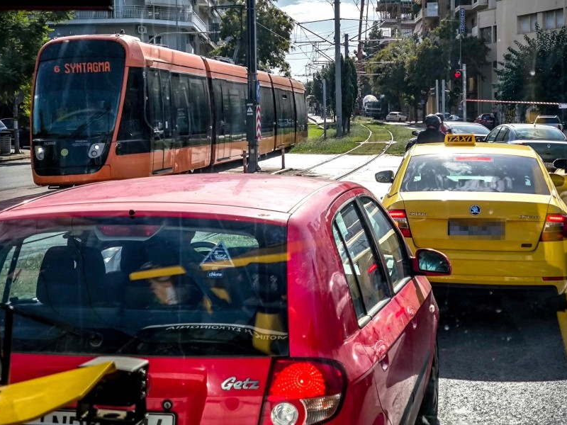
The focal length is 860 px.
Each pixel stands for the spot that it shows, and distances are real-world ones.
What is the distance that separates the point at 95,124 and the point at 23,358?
15.7 metres

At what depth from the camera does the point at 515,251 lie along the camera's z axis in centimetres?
702

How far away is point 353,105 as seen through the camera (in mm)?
56798

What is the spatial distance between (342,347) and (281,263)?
34 centimetres

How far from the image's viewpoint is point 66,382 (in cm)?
187

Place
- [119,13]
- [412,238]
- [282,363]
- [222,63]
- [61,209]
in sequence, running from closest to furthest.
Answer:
1. [282,363]
2. [61,209]
3. [412,238]
4. [222,63]
5. [119,13]

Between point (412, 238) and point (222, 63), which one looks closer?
point (412, 238)

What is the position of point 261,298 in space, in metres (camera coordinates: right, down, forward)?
(-0.07, 0.28, 2.84)

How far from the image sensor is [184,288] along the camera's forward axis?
2.97 metres

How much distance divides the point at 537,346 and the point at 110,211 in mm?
4489

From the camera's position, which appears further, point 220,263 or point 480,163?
point 480,163

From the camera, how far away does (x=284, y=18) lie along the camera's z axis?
7464 centimetres

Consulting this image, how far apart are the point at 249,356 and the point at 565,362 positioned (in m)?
4.14

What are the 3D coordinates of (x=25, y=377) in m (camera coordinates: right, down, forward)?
(-0.81, 0.51, 2.71)

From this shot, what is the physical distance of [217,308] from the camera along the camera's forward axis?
286cm

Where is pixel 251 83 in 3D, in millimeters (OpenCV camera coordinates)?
(-862, -3518, 23614)

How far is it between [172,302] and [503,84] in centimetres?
6509

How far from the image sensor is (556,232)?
7037 mm

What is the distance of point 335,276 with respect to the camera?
2925 mm

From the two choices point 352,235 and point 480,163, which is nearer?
point 352,235

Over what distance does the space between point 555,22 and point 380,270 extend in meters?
67.5

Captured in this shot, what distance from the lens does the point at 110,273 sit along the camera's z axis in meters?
3.19

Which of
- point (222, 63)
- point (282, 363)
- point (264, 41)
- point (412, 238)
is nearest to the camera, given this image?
point (282, 363)
